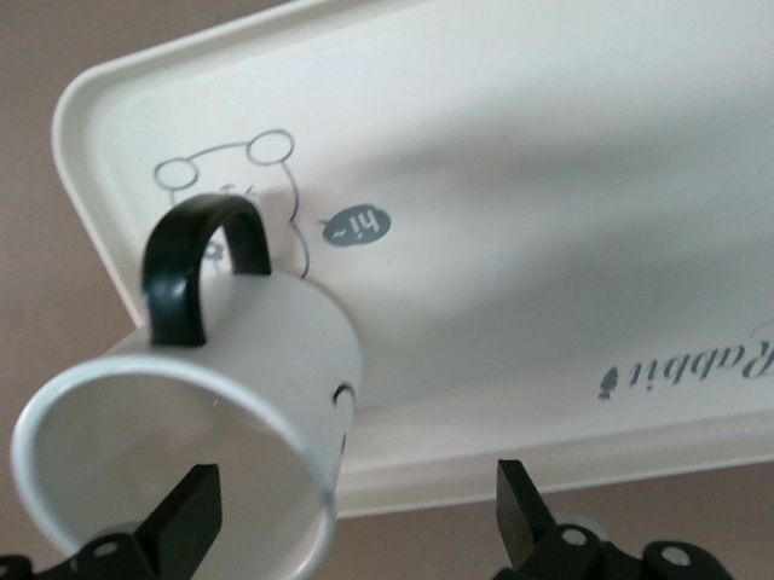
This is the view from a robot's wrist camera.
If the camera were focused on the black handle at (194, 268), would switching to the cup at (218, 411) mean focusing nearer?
no
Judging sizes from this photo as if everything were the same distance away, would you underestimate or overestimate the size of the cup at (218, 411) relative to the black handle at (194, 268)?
underestimate
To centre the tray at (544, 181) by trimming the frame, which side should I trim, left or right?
left
